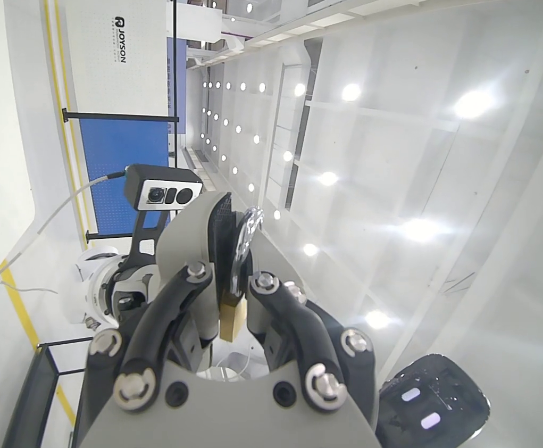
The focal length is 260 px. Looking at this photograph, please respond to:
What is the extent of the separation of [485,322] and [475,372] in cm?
101.5

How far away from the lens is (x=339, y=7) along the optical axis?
20.422ft

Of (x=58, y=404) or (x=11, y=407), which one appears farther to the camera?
(x=58, y=404)

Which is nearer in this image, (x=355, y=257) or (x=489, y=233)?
(x=489, y=233)

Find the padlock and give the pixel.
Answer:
[231, 317]

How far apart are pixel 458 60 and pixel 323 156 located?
3822 mm

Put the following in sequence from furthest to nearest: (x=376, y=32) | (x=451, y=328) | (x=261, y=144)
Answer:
(x=261, y=144) > (x=376, y=32) > (x=451, y=328)

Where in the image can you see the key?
[248, 236]

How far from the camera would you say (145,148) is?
3.029m

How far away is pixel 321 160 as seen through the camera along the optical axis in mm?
8175

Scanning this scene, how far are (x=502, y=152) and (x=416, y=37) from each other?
3198 mm

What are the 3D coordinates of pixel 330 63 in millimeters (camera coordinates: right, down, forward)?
(1743, -4754, 7592)

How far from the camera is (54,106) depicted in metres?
2.254

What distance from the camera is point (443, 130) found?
17.937 feet

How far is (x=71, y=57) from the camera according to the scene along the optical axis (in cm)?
226.9

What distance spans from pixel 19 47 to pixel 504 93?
267.50 inches

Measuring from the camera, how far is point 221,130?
1197.1cm

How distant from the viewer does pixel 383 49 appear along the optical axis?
6.321 metres

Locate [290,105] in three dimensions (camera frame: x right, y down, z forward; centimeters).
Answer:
(67.1, -425.4, 913.0)
